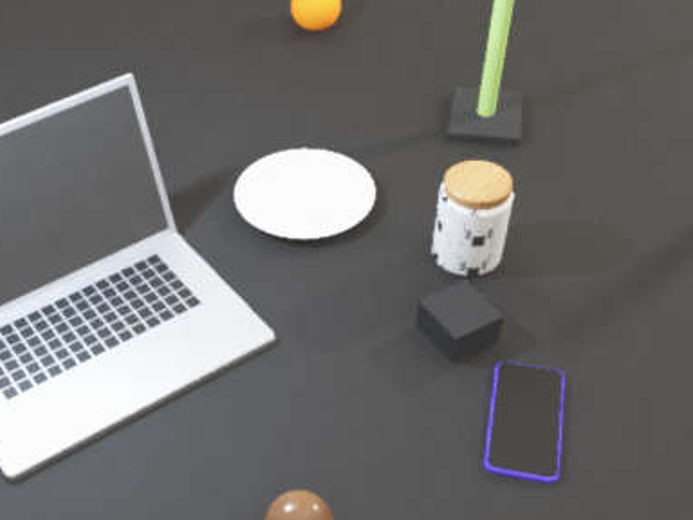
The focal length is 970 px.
1. Find the distance between pixel (497, 203) and pixel (444, 352). Answer in centimeters.
18.5
2. Let me check the distance from the plate seen at (304, 194) to the box seen at (459, 320). Answer in centimeters.
33.0
3. What distance is pixel (444, 352) from the camera at? Answer in centimeters.
114.4
